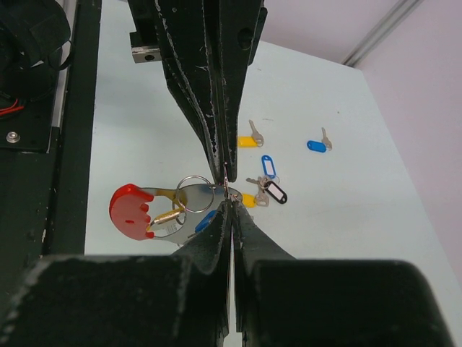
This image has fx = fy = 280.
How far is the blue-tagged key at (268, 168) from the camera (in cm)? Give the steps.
True size ≈ 4.7 cm
Edge pixels: (265, 154), (271, 178)
Size in pixels = sqrt((271 - 265)^2 + (178 - 154)^2) = 25 px
Distance = focal length * true size / size in pixels = 280 * 4.7 / 25 = 52.6 cm
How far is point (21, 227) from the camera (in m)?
0.316
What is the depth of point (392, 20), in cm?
70.8
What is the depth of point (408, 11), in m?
0.685
